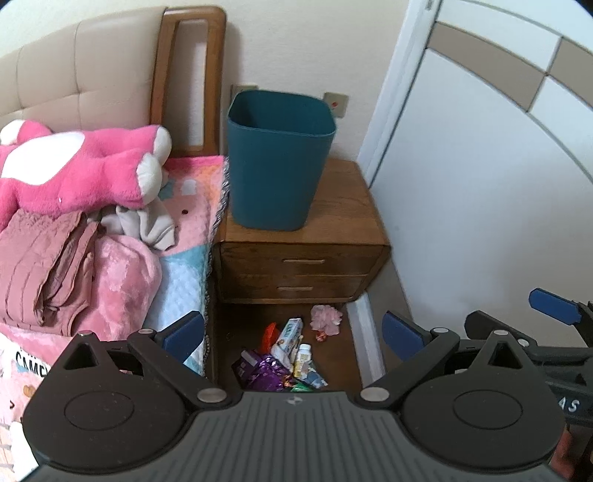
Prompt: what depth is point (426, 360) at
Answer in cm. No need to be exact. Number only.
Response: 7

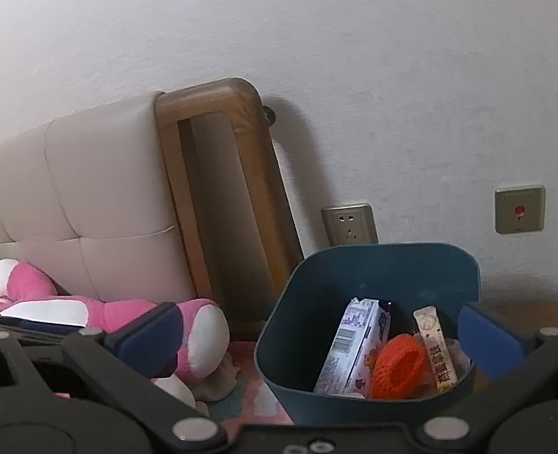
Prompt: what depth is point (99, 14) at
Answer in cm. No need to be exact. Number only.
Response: 60

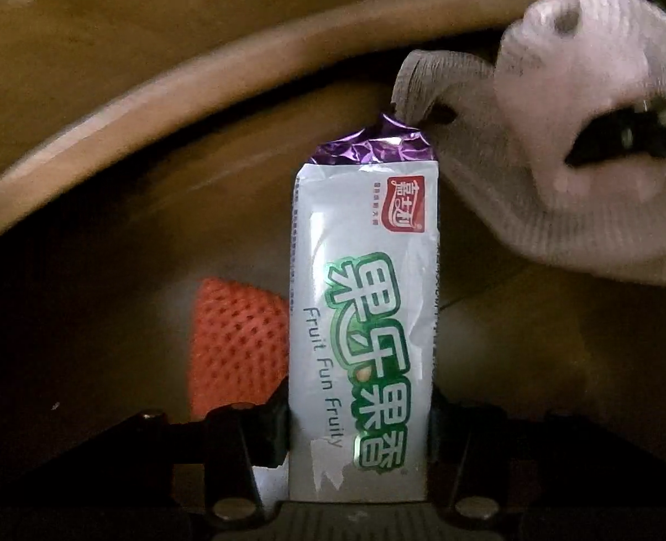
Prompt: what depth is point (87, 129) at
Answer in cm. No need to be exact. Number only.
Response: 14

